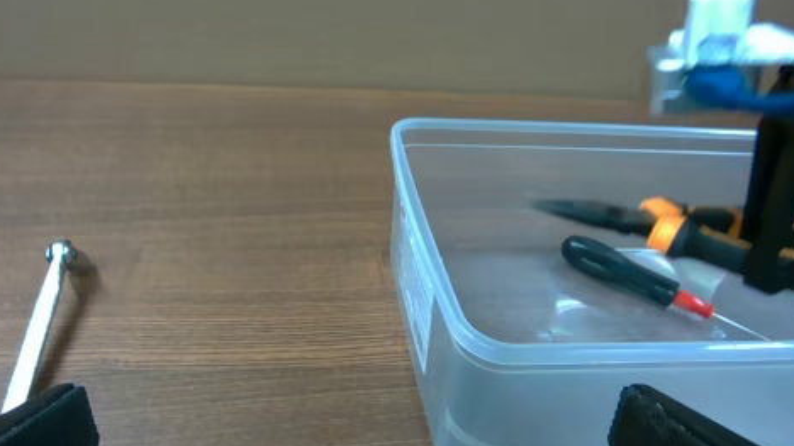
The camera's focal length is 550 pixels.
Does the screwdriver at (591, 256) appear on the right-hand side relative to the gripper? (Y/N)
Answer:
Y.
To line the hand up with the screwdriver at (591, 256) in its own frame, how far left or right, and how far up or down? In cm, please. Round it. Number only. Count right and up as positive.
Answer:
[16, -12]
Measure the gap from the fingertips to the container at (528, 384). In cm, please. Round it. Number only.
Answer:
13
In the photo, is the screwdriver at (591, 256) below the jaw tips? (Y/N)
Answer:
N.
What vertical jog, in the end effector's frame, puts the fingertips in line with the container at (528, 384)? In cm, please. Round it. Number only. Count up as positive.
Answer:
-8
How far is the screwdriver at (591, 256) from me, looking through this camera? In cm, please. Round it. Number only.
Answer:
37
